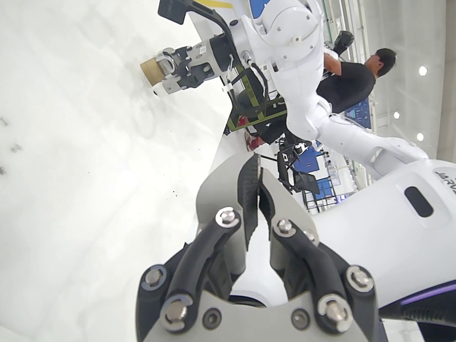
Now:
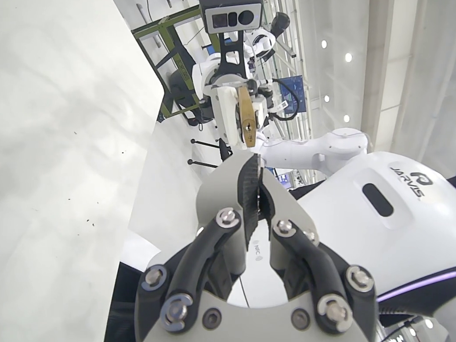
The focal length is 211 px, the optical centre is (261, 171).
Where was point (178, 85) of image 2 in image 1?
[243, 103]
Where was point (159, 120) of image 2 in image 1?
[226, 133]
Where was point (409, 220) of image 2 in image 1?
[447, 220]
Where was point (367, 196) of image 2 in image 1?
[408, 198]
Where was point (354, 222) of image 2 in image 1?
[391, 221]
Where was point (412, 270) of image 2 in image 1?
[447, 270]
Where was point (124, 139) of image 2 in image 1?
[201, 139]
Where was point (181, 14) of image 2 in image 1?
hidden
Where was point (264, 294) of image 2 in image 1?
hidden
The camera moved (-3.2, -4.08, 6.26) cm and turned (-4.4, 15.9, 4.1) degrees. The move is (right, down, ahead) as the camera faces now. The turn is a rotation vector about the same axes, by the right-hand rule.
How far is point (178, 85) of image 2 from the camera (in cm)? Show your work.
Match in image 1: (243, 103)
Lens distortion: small
Corrected for the turn = (243, 103) rotated by (4.4, -15.9, -4.1) degrees = (173, 83)
Disparity in x = 173 - 178 = -5 px, too small to triangulate
Estimated depth: about 197.5 cm
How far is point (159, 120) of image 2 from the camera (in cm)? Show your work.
Match in image 1: (226, 133)
Lens distortion: small
Corrected for the turn = (226, 133) rotated by (4.4, -15.9, -4.1) degrees = (156, 117)
Disparity in x = 156 - 159 = -3 px, too small to triangulate
Estimated depth: about 186.2 cm
